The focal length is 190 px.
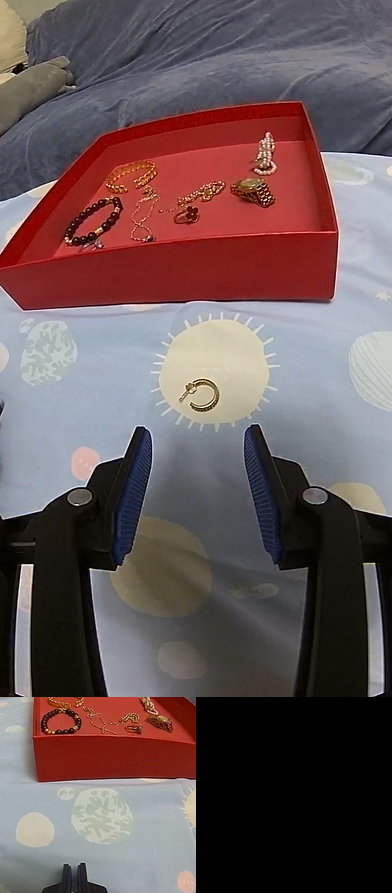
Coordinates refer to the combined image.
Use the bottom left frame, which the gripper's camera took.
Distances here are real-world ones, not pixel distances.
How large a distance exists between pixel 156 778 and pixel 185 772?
0.04 meters

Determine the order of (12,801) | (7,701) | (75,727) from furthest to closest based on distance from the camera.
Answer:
(7,701) → (75,727) → (12,801)

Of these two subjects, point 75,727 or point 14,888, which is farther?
point 75,727

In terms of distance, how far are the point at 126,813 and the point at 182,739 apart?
187 millimetres

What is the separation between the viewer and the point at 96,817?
156 millimetres

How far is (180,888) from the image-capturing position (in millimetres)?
130

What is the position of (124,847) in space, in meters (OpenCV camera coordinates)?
(0.021, 0.040, 0.144)

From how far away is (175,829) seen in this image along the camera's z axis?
0.17 metres

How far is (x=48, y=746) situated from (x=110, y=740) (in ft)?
0.16

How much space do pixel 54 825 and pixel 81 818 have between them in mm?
22

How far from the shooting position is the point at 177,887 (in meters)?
0.13

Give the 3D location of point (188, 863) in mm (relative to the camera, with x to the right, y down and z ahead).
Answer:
(79, 55, 145)

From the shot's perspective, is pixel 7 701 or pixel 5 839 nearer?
pixel 5 839

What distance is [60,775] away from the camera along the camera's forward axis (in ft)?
0.56

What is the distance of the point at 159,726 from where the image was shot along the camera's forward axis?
284 millimetres

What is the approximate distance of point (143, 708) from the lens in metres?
0.32

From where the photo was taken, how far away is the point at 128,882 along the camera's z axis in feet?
0.41
